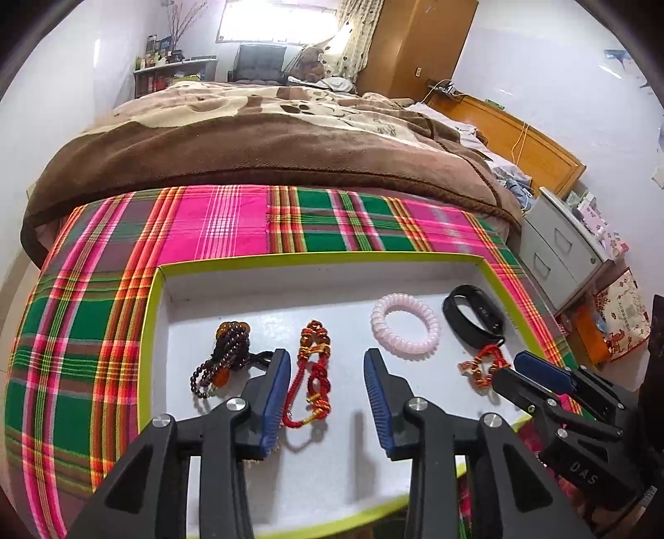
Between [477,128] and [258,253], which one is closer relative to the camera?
[258,253]

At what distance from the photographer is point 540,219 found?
72.7cm

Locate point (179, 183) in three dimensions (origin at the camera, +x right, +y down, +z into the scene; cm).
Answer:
(-31.3, -22.2, 43.0)

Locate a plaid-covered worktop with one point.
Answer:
(104, 290)

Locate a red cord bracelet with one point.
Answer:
[313, 382]

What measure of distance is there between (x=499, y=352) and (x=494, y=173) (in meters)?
1.181

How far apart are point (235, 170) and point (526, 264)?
3.528 ft

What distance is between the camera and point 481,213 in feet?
2.280

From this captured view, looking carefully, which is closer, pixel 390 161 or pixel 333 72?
pixel 390 161

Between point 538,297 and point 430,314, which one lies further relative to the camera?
point 538,297

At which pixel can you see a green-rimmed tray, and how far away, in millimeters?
[152, 315], 116 millimeters

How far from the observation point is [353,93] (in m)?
1.962

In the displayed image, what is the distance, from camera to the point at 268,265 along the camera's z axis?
16.0 cm

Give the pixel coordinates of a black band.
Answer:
[475,317]

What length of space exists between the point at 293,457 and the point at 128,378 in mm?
109

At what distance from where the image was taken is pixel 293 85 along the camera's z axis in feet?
5.606

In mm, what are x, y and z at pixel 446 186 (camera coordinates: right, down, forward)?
(343, -301, 644)

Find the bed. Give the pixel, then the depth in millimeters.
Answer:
(266, 137), 523 millimeters

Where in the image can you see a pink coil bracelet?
[406,330]

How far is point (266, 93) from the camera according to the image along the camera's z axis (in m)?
0.899

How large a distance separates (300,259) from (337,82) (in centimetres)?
257.2

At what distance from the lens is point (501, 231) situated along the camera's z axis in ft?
2.467

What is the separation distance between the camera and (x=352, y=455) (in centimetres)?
11.9
